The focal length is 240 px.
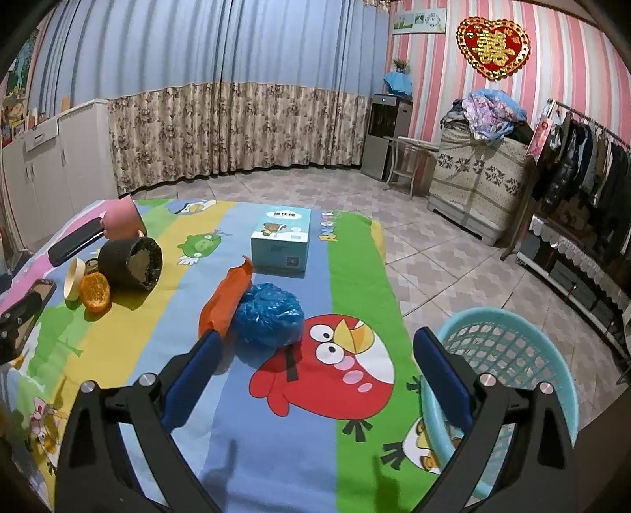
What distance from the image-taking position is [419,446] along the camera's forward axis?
0.453 feet

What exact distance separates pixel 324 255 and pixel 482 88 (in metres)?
2.522

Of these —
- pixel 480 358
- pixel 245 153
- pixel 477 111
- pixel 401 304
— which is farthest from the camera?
pixel 245 153

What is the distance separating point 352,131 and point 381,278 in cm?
277.2

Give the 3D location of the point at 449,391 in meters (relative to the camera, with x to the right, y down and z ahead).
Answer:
(0.048, 0.048, 0.068)

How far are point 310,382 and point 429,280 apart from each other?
1117 mm

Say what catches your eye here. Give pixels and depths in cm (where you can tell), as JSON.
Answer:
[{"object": "light-blue mesh basket", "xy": [513, 347]}, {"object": "cartoon mat", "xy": [355, 276], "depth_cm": 32.0}]

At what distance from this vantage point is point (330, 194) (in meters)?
2.004

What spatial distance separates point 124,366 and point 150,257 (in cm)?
15.3

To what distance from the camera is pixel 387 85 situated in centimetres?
215.5

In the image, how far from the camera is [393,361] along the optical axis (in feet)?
0.703

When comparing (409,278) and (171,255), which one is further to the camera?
(409,278)

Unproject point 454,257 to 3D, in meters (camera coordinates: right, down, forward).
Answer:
(0.880, -0.010, 1.368)

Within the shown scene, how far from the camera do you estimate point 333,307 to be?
10.55 inches

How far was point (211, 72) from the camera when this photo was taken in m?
1.541

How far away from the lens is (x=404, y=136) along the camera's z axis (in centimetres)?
240.5

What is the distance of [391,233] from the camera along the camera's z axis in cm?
152.4

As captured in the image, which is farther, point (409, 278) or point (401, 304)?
point (409, 278)
